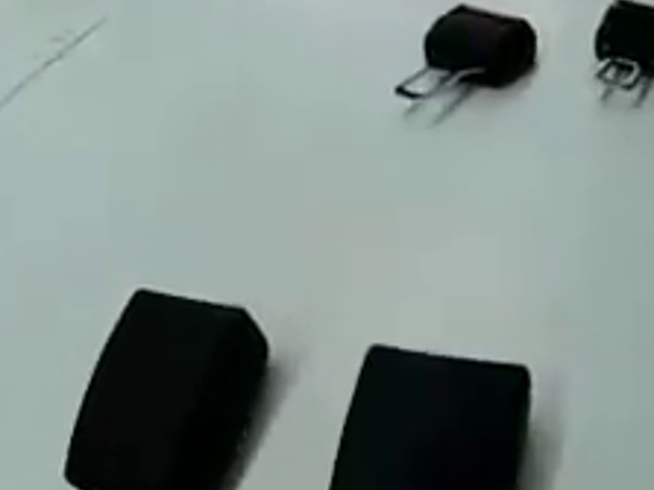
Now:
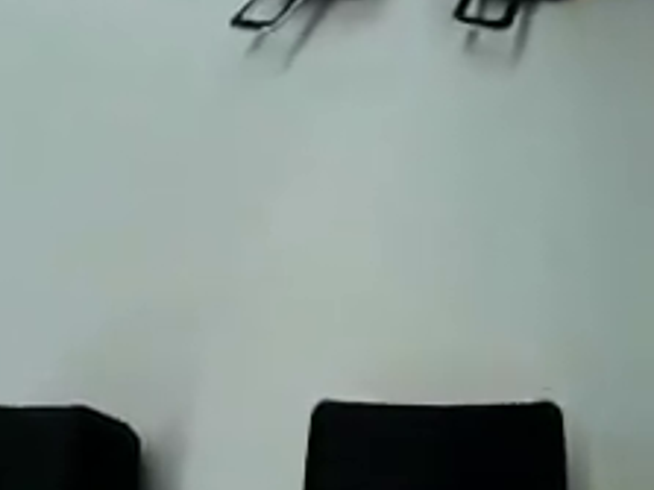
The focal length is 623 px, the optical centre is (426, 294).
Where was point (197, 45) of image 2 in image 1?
[362, 98]
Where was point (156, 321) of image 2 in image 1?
[299, 282]
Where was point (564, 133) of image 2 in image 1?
[624, 208]
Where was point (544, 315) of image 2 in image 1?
[573, 329]
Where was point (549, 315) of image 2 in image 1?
[577, 330]
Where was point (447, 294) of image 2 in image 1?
[508, 303]
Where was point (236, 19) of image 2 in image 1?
[399, 88]
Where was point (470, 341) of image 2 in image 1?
[516, 337]
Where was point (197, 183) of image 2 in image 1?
[348, 196]
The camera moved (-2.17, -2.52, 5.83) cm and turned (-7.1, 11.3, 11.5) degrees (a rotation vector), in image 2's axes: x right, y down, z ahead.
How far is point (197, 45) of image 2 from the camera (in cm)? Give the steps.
Match in image 1: (362, 98)
Lens distortion: too large to triangulate
Depth ≈ 21.1 cm
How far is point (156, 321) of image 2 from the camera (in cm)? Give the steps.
Match in image 1: (299, 282)
Lens distortion: too large to triangulate
Depth ≈ 15.5 cm
